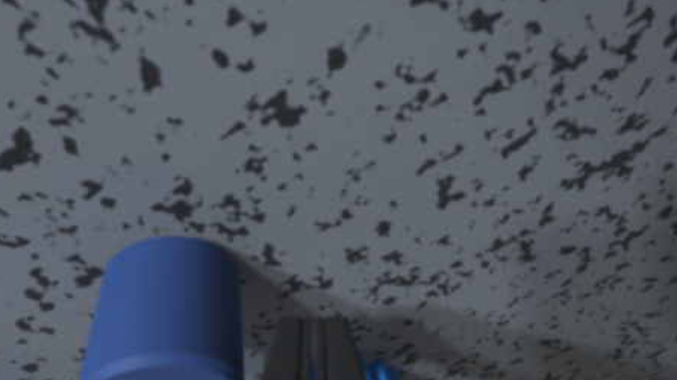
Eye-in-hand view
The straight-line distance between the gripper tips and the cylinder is 3.5 cm.
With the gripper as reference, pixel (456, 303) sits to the right.
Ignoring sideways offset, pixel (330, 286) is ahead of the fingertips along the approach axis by 2.4 cm.
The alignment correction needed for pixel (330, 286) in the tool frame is 0.5 cm right and 0.3 cm up.
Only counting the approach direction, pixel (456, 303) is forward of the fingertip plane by 3.6 cm.
